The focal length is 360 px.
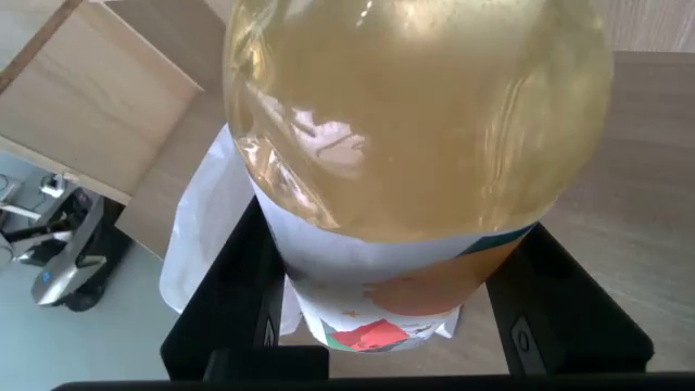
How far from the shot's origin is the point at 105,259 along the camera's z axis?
1.64m

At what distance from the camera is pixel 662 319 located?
0.30m

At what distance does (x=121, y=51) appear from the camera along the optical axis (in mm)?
634

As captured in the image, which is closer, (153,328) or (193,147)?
(193,147)

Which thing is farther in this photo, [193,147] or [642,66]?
[193,147]

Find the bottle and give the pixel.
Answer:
[418,129]

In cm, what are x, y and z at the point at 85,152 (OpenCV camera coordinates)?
(-47.9, -7.3, 64.7)

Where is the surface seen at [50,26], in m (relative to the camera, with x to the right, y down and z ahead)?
(-0.462, -0.260, 0.551)

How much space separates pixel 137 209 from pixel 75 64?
26.7cm

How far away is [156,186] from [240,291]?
27.20 inches

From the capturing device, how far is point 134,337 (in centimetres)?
150.5

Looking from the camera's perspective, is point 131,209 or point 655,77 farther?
point 131,209

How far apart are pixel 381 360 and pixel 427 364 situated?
4.8 centimetres

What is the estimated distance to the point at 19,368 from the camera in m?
1.68

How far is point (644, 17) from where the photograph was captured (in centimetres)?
34.3

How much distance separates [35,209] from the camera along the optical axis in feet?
6.30

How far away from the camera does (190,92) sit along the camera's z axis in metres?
0.75

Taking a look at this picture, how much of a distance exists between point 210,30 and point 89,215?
132.7 cm
